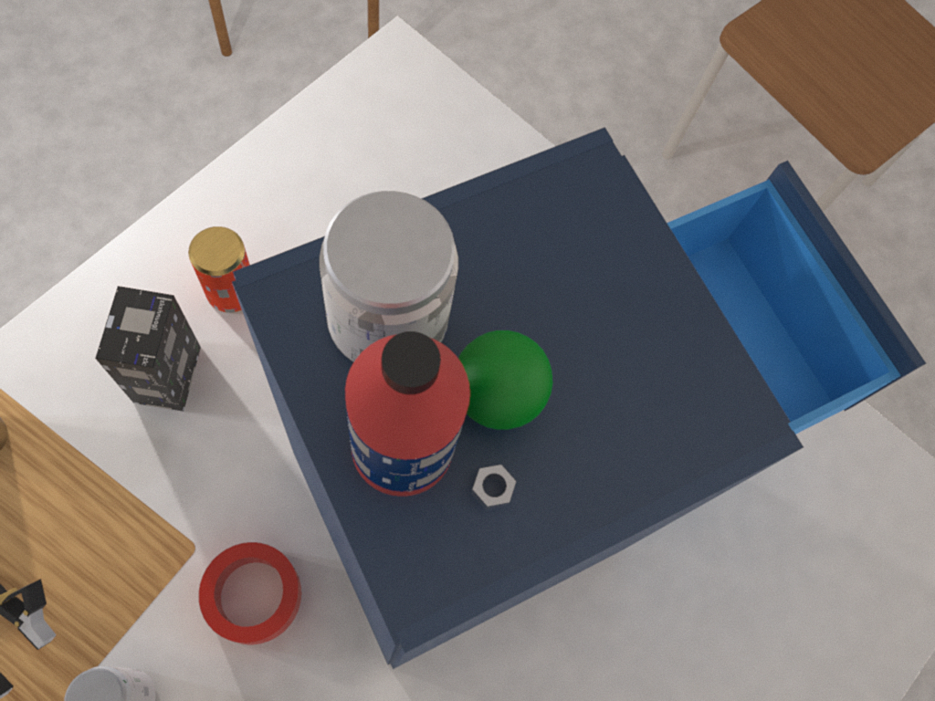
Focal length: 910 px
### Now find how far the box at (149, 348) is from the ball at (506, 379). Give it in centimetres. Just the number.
55.3

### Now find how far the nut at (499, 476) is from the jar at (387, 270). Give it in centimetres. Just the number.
16.4

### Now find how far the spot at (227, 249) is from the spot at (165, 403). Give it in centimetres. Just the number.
20.6

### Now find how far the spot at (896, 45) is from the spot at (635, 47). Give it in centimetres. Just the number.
71.2

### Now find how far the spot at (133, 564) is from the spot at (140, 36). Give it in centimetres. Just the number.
170.4

